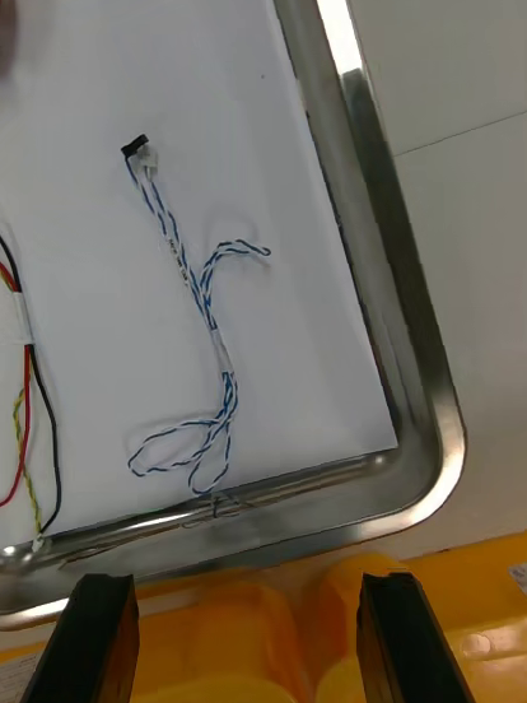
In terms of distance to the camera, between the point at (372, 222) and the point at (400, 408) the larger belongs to the point at (400, 408).
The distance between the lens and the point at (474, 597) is 8.2 inches.
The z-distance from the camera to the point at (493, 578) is 8.6 inches.
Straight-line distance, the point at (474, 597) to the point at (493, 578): 0.7 inches.
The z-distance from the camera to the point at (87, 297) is 8.9 inches.
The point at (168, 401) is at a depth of 9.3 inches.
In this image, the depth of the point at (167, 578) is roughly 8.9 inches.
